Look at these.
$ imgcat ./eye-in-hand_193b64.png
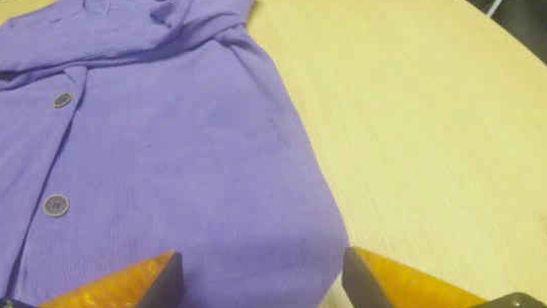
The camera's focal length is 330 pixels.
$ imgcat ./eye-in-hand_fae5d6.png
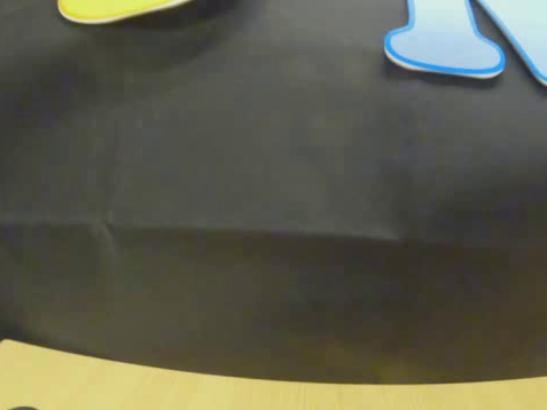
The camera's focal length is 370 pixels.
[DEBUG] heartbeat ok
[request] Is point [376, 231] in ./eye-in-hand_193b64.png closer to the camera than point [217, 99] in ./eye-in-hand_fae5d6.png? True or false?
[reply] true
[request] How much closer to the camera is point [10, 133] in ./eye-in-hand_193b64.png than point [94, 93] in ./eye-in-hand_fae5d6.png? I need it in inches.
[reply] 5.5 in
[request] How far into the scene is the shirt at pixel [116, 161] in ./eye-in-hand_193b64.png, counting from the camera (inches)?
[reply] approx. 9.2 in
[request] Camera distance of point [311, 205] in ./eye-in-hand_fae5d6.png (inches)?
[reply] approx. 13.9 in
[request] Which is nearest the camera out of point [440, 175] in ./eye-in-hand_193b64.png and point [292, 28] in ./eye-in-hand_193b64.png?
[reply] point [440, 175] in ./eye-in-hand_193b64.png
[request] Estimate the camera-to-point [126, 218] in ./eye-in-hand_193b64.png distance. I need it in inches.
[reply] approx. 8.1 in
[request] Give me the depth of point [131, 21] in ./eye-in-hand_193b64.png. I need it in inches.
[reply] approx. 13.5 in
